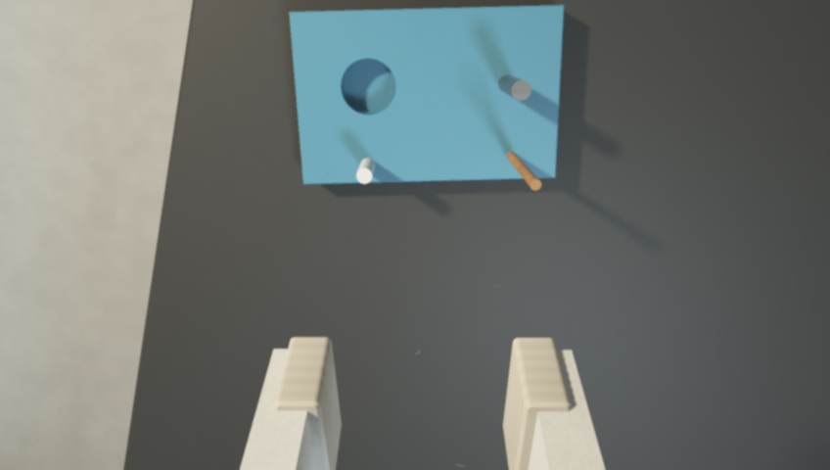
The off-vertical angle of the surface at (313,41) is 90 degrees.
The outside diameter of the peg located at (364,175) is 7 mm.
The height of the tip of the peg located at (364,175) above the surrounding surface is 24 mm.
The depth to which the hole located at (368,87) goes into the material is 12 mm.
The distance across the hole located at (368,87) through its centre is 25 mm.
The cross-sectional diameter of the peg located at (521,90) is 8 mm.
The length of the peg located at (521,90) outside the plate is 38 mm.
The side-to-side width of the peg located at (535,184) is 4 mm.
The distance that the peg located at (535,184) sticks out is 59 mm.
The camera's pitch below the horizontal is 72 degrees.
